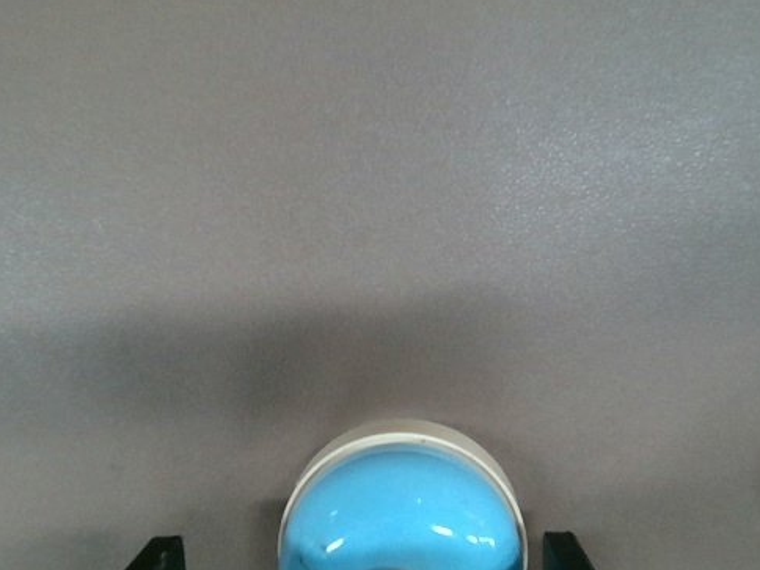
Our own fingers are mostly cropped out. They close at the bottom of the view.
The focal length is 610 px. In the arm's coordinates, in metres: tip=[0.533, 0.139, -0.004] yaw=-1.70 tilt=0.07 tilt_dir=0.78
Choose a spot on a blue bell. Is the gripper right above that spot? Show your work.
Blue bell: at (401, 562)
Spot straight below the gripper: (364, 545)
Error right in the picture ≈ 0.012 m
Error up in the picture ≈ 0.011 m (measured parallel to the ground, though from here the point appears below the landing spot)
Picture right, in the arm's axes = (cos(yaw), sin(yaw)) = (cos(-1.70), sin(-1.70)) = (-0.129, -0.992)
Picture up, in the arm's axes = (-sin(yaw), cos(yaw)) = (0.992, -0.129)
Move = error right × picture right + error up × picture up = 0.012 × (-0.129, -0.992) + 0.011 × (0.992, -0.129) = (0.009, -0.013) m
Goal = tip + move = (0.533, 0.139) + (0.009, -0.013) = (0.542, 0.126) m
Distance to move = √(0.009² + (-0.013)²) = 0.016 m
Lined up (within 0.02 m)? 0.016 < 0.02, so yes
